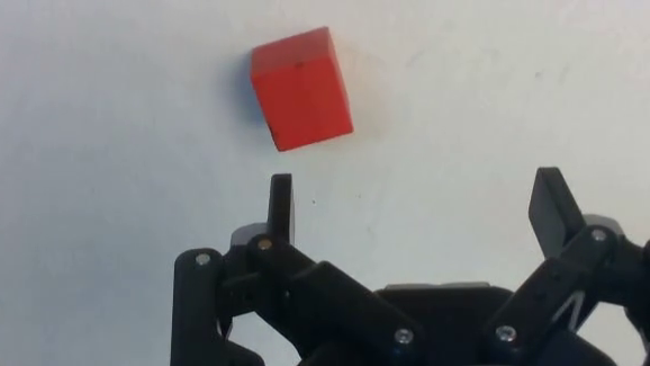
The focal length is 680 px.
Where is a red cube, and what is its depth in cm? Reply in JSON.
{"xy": [303, 89], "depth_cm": 39.4}
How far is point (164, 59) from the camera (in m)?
0.434
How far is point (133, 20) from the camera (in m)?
0.420
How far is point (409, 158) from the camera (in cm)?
47.7
